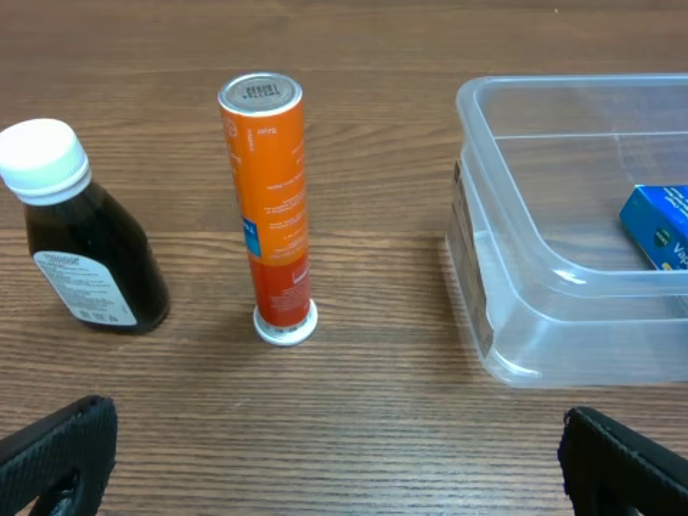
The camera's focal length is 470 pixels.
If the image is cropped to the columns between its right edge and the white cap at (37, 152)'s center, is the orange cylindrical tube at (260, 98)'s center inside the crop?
yes
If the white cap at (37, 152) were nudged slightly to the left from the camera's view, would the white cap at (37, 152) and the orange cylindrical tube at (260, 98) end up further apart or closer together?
further apart
